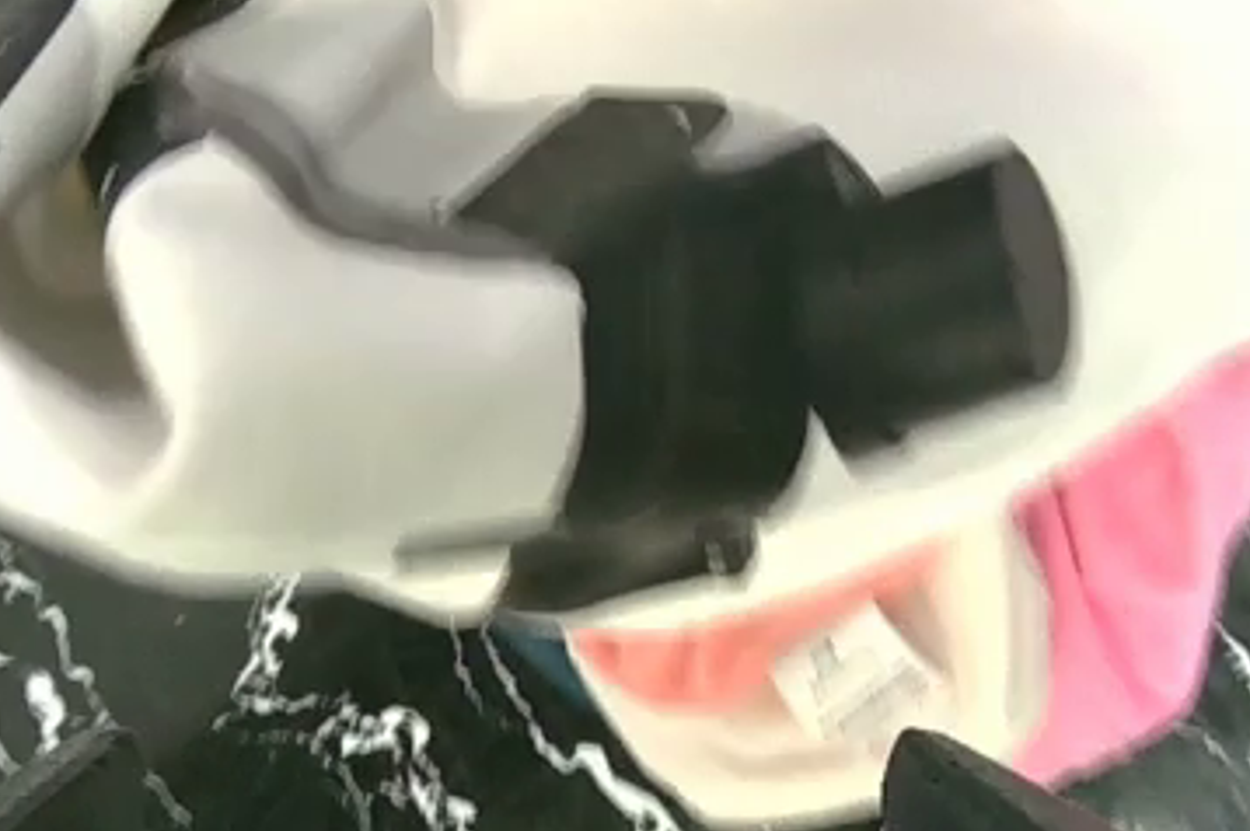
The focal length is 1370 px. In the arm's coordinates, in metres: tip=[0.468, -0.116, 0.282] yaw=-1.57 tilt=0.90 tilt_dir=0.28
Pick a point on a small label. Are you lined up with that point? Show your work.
Small label: pixel (853, 686)
Where the gripper would land if lowered straight down: (721, 679)
Gap right in the picture ≈ 0.025 m
Gap up in the picture ≈ 0.000 m
Picture right, in the arm's axes = (cos(yaw), sin(yaw)) = (cos(-1.57), sin(-1.57)) = (0.001, -1.000)
Picture up, in the arm's axes = (-sin(yaw), cos(yaw)) = (1.000, 0.001)
Move = gap right × picture right + gap up × picture up = 0.025 × (0.001, -1.000) + 0.000 × (1.000, 0.001) = (0.000, -0.025) m
Target = tip + move = (0.468, -0.116) + (0.000, -0.025) = (0.468, -0.141) m
Length of the move = √(0.000² + (-0.025)²) = 0.025 m
Lined up (within 0.02 m)? 0.025 ≥ 0.02, so no
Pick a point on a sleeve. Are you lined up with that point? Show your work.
Sleeve: pixel (1133, 535)
Where the gripper would land if lowered straight down: (721, 679)
Gap right in the picture ≈ 0.076 m
Gap up in the picture ≈ 0.028 m
Picture right, in the arm's axes = (cos(yaw), sin(yaw)) = (cos(-1.57), sin(-1.57)) = (0.001, -1.000)
Picture up, in the arm's axes = (-sin(yaw), cos(yaw)) = (1.000, 0.001)
Move = gap right × picture right + gap up × picture up = 0.076 × (0.001, -1.000) + 0.028 × (1.000, 0.001) = (0.028, -0.076) m
Target = tip + move = (0.468, -0.116) + (0.028, -0.076) = (0.496, -0.192) m
Length of the move = √(0.028² + (-0.076)²) = 0.081 m
Lined up (within 0.02 m)? 0.081 ≥ 0.02, so no
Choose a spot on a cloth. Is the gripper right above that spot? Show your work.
Cloth: pixel (211, 22)
Where the gripper would land if lowered straight down: (721, 679)
Gap right in the picture ≈ -0.060 m
Gap up in the picture ≈ 0.103 m
Picture right, in the arm's axes = (cos(yaw), sin(yaw)) = (cos(-1.57), sin(-1.57)) = (0.001, -1.000)
Picture up, in the arm's axes = (-sin(yaw), cos(yaw)) = (1.000, 0.001)
Move = gap right × picture right + gap up × picture up = -0.060 × (0.001, -1.000) + 0.103 × (1.000, 0.001) = (0.103, 0.060) m
Target = tip + move = (0.468, -0.116) + (0.103, 0.060) = (0.571, -0.056) m
Length of the move = √(0.103² + 0.060²) = 0.119 m
Lined up (within 0.02 m)? 0.119 ≥ 0.02, so no
